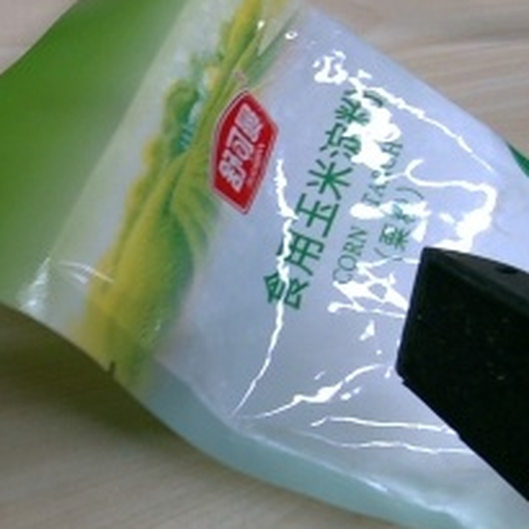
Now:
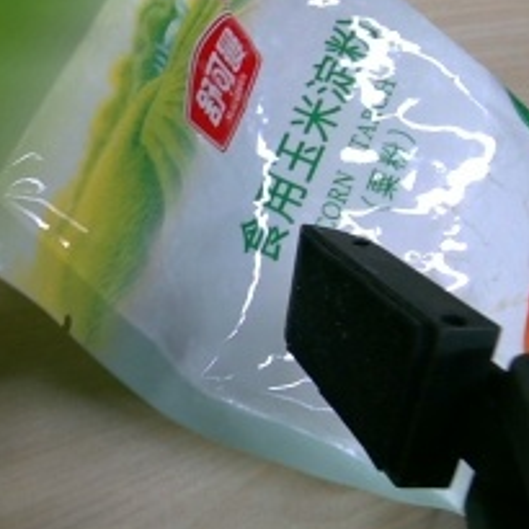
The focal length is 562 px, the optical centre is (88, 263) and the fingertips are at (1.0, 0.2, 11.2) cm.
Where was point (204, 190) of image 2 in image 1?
[229, 249]
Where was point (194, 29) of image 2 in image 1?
[215, 108]
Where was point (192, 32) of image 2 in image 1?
[213, 110]
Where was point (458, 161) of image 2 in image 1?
[464, 213]
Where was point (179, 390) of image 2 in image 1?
[213, 429]
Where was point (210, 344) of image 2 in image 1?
[239, 386]
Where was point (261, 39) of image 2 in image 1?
[276, 112]
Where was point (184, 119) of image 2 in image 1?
[209, 188]
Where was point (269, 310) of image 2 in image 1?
[293, 354]
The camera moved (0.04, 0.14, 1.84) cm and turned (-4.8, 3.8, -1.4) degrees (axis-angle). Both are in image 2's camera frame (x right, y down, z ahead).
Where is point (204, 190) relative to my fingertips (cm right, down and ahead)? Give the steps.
Match in image 1: (229, 249)
Lens distortion: small
Without the rotation = (229, 249) rotated by (4.8, -3.8, 1.4) degrees = (191, 205)
Disparity in y = 205 - 190 = 15 px
Pixels from centre = 205 - 263 = -58 px
Depth = (focal length × move down - pixels from centre × move ahead) / disparity = (562 × 0.14 - (-58) × 1.84) / 15 = (78.68 - (-106.72)) / 15 = 185.4 / 15 = 12.4 cm
Right of the camera = (x - centre x) × depth / focal length = (204 - 88) × 12.4 / 562 = 2.6 cm
Down from the camera = (y - centre y) × depth / focal length = (190 - 263) × 12.4 / 562 = -1.6 cm
From the fingertips = (right, down, depth) - fingertips = (2.6, -1.6, 12.4) - (1.0, 0.2, 11.2) = (1.6, -1.8, 1.2) cm
If I closed now, would that point be between the fingertips? no
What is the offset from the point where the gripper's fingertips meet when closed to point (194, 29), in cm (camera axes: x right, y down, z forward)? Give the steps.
Match in image 1: (215, 108)
Lens distortion: small
Without the rotation = (215, 108) rotated by (4.8, -3.8, 1.4) degrees = (184, 61)
Disparity in y = 61 - 29 = 32 px
Pixels from centre = 61 - 263 = -202 px
Depth = (focal length × move down - pixels from centre × move ahead) / disparity = (562 × 0.14 - (-202) × 1.84) / 32 = (78.68 - (-371.68)) / 32 = 450.36 / 32 = 14.1 cm
Right of the camera = (x - centre x) × depth / focal length = (194 - 88) × 14.1 / 562 = 2.7 cm
Down from the camera = (y - centre y) × depth / focal length = (29 - 263) × 14.1 / 562 = -5.9 cm
From the fingertips = (right, down, depth) - fingertips = (2.7, -5.9, 14.1) - (1.0, 0.2, 11.2) = (1.7, -6.1, 2.9) cm
If I closed now, would that point be between the fingertips? no
